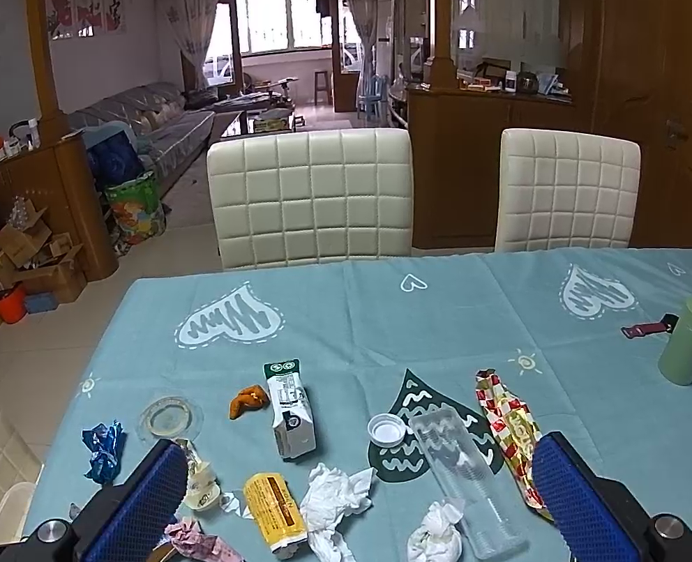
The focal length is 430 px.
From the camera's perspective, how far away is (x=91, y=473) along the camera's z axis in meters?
0.370

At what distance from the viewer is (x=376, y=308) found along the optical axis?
0.636 metres

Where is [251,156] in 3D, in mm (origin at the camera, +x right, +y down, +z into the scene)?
(-179, -238, 780)

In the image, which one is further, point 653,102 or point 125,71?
point 125,71

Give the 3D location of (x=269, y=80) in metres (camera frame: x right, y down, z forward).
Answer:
(-1.071, -2.816, 5.485)

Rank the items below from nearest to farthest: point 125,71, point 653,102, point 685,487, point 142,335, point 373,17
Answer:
point 685,487
point 142,335
point 653,102
point 125,71
point 373,17

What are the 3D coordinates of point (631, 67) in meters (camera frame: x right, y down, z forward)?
(1.268, -1.005, 1.447)

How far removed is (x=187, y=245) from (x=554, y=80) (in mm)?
2338

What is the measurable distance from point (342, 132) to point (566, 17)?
6.475 feet

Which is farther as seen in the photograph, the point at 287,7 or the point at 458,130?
the point at 287,7

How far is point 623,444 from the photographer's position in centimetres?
39.4

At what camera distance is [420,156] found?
206.5 centimetres

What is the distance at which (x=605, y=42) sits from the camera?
1.589 meters

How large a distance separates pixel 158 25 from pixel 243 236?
227.72 inches

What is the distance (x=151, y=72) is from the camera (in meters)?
4.749

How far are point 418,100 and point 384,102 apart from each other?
353.4 centimetres

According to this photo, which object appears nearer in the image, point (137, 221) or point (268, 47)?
point (137, 221)

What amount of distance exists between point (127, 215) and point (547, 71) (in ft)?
8.732

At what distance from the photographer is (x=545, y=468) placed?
0.332ft

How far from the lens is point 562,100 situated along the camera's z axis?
1928 millimetres

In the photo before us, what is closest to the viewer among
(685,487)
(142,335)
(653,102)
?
(685,487)

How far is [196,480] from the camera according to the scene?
0.369m

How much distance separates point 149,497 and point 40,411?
6.175ft
